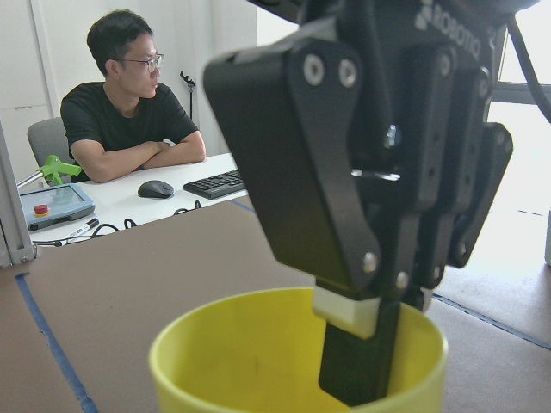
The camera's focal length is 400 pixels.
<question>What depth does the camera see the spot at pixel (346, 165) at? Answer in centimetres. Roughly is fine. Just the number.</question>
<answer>10</answer>
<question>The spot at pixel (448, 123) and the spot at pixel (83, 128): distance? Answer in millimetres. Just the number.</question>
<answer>1371</answer>
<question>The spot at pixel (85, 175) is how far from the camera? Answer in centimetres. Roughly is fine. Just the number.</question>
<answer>131</answer>
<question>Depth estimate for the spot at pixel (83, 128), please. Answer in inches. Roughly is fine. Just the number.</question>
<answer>51</answer>
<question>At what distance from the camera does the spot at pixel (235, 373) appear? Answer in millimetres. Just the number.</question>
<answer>155</answer>
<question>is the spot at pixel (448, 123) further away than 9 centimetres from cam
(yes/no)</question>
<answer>yes</answer>
